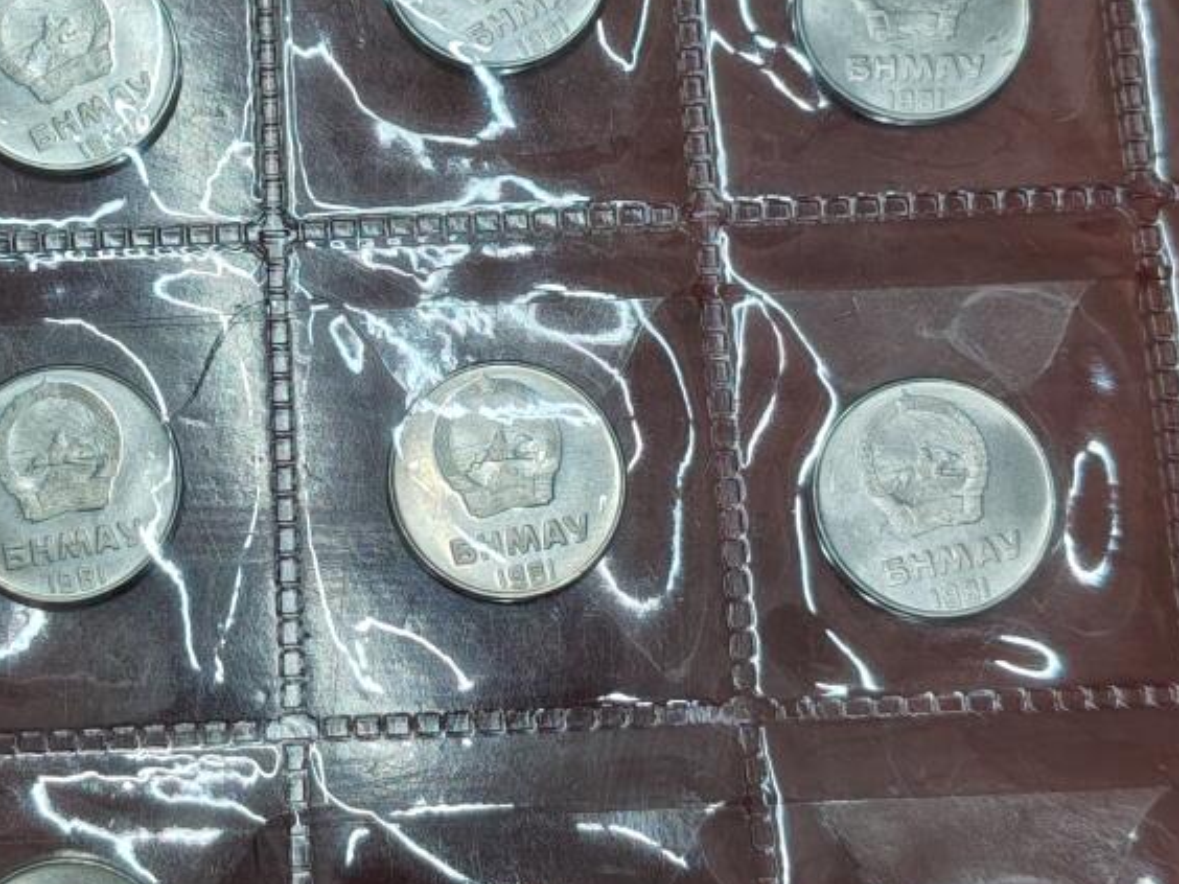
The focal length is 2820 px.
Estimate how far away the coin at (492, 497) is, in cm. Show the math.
Edge pixels: (506, 363), (506, 603)
Physical size ≈ 2.0 cm
Size in the image = 603 − 363 = 240 px
Distance = focal length × physical size ÷ size in the image = 2820 × 2.0 ÷ 240 = 23.5 cm
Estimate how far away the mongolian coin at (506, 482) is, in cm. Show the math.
Edge pixels: (506, 363), (506, 603)
Physical size ≈ 2.0 cm
Size in the image = 603 − 363 = 240 px
Distance = focal length × physical size ÷ size in the image = 2820 × 2.0 ÷ 240 = 23.5 cm
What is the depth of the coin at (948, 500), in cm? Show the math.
Edge pixels: (811, 500), (1057, 500)
Physical size ≈ 2.0 cm
Size in the image = 1057 − 811 = 246 px
Distance = focal length × physical size ÷ size in the image = 2820 × 2.0 ÷ 246 = 22.9 cm
